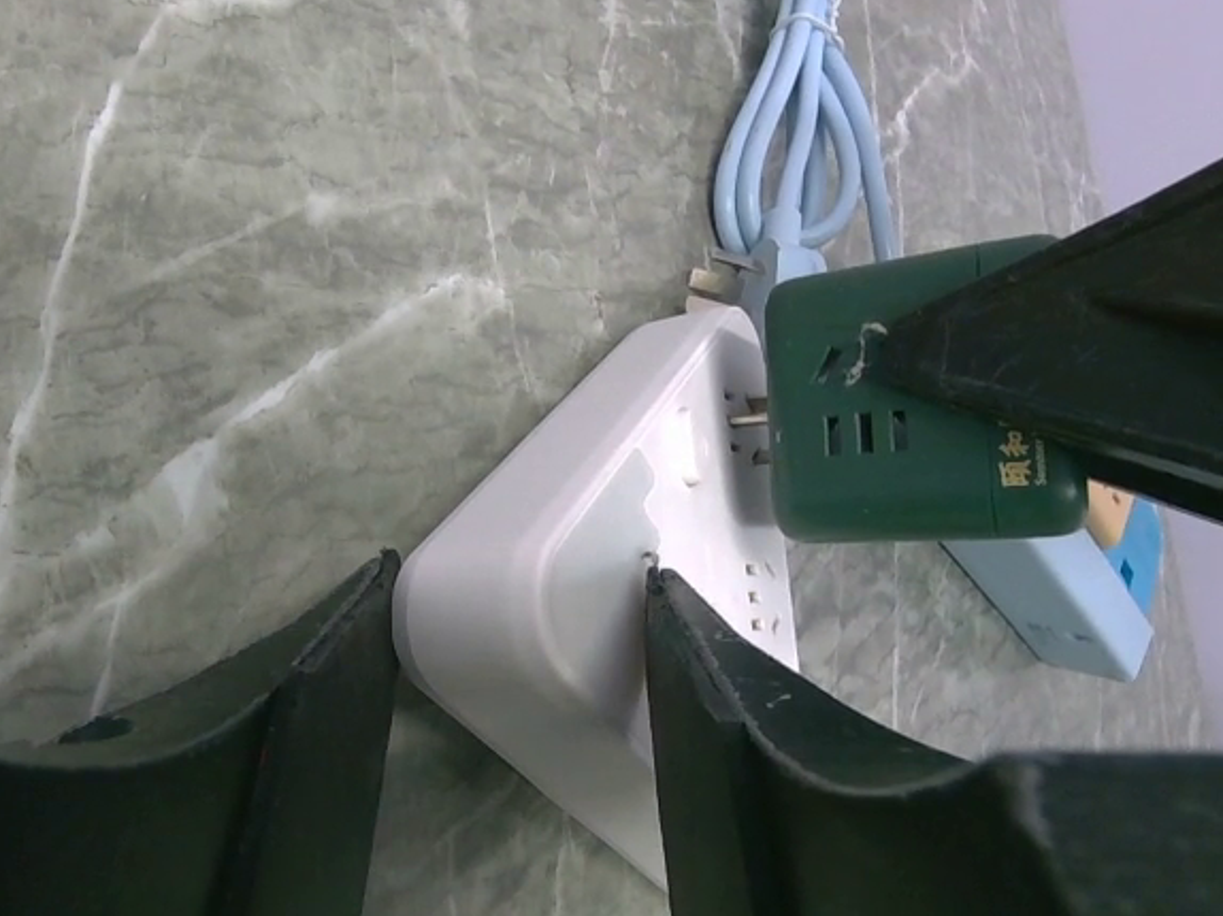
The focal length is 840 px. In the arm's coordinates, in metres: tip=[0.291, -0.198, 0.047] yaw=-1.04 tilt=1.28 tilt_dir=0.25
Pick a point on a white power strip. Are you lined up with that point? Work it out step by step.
White power strip: pixel (584, 563)
Where the gripper would land if it went straight down: (526, 581)
Offset right in the image ~ -0.001 m
Offset up in the image ~ 0.001 m
Image right, in the arm's axes = (cos(yaw), sin(yaw)) = (cos(-1.04), sin(-1.04)) = (0.506, -0.862)
Image up, in the arm's axes = (-sin(yaw), cos(yaw)) = (0.862, 0.506)
Move = offset right * image right + offset up * image up = -0.001 * (0.506, -0.862) + 0.001 * (0.862, 0.506) = (0.000, 0.001) m
New position = tip + move = (0.291, -0.198) + (0.000, 0.001) = (0.291, -0.197) m
Distance to move = sqrt(0.000**2 + 0.001**2) = 0.001 m
Lined up (within 0.02 m)? 0.001 < 0.02, so yes
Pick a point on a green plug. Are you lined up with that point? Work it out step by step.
Green plug: pixel (904, 414)
Where the gripper would land if it went straight down: (526, 581)
Offset right in the image ~ 0.052 m
Offset up in the image ~ 0.033 m
Image right, in the arm's axes = (cos(yaw), sin(yaw)) = (cos(-1.04), sin(-1.04)) = (0.506, -0.862)
Image up, in the arm's axes = (-sin(yaw), cos(yaw)) = (0.862, 0.506)
Move = offset right * image right + offset up * image up = 0.052 * (0.506, -0.862) + 0.033 * (0.862, 0.506) = (0.055, -0.028) m
New position = tip + move = (0.291, -0.198) + (0.055, -0.028) = (0.346, -0.226) m
Distance to move = sqrt(0.055**2 + (-0.028)**2) = 0.062 m
Lined up (within 0.02 m)? 0.062 >= 0.02, so no
